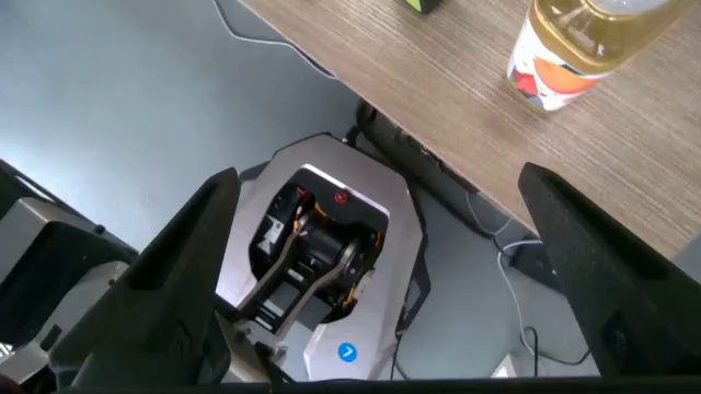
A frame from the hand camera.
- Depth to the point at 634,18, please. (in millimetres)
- That's 150 mm.
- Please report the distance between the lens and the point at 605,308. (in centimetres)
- Close to 8.0 cm.
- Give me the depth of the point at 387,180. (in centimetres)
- 82.3 cm, roughly.
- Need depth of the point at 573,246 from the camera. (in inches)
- The point at 573,246 sits about 3.6 in away.
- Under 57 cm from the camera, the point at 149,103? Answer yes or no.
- no
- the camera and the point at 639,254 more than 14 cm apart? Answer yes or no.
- no
